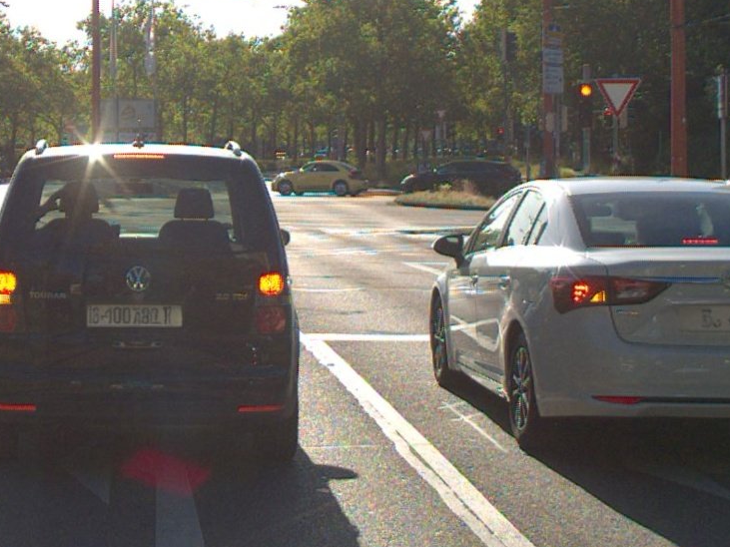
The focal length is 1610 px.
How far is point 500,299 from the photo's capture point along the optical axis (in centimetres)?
1004

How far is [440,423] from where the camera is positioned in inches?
389

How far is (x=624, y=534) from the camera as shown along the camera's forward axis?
7182 millimetres

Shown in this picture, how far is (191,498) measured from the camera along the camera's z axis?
7607 millimetres

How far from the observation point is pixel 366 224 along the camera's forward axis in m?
42.3

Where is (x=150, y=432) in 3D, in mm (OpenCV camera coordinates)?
(-1187, 842, 8940)

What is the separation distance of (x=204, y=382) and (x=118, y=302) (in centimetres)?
57

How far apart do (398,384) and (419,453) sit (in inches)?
111

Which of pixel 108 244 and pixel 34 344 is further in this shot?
pixel 108 244

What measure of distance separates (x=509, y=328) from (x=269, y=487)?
93.1 inches

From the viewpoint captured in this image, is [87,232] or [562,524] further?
[87,232]

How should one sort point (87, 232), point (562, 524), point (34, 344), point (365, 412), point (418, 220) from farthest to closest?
point (418, 220) > point (365, 412) > point (87, 232) > point (34, 344) > point (562, 524)

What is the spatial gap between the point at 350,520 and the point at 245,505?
56cm

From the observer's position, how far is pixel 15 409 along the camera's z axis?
25.9 ft

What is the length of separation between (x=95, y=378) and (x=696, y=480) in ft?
9.84

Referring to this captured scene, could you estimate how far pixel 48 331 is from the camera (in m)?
7.91

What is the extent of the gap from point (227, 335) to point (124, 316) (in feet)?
1.73

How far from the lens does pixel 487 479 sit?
26.9 feet

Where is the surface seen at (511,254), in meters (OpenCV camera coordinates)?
(0.88, -0.12, 9.99)

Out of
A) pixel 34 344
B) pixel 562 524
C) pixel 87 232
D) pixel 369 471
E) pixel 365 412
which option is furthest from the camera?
pixel 365 412

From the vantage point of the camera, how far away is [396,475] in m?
8.19

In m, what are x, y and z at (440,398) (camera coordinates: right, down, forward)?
(0.50, 0.80, 11.09)

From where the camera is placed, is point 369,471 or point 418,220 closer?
point 369,471
